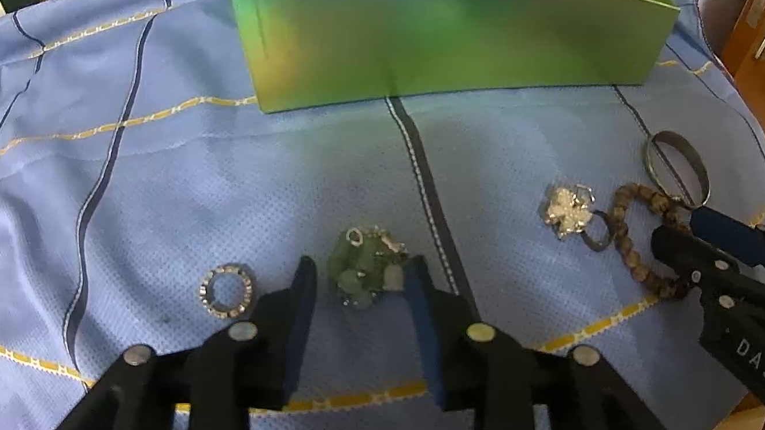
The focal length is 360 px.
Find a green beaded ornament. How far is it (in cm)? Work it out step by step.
Location: (366, 267)
Endpoints: (350, 306), (378, 228)
Size in the image = √((378 − 350)² + (306 − 228)²) = 83 px
Real size ≈ 3.2 cm
Distance = focal length × real size / size in the image = 360 × 3.2 / 83 = 13.9 cm
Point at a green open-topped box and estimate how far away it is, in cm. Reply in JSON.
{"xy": [447, 39], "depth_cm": 16.1}
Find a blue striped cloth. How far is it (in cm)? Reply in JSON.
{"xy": [71, 155], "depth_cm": 17.0}
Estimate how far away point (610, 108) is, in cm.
19.2
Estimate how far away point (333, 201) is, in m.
0.15
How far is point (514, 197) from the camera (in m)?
0.15
